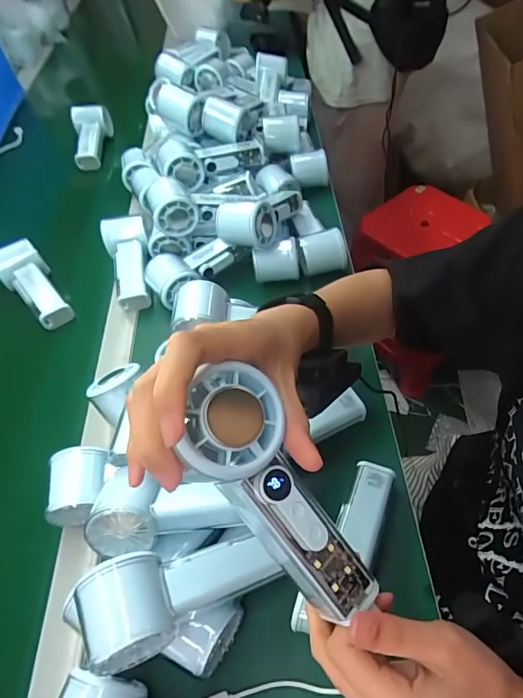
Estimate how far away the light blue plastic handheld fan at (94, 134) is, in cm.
84.8
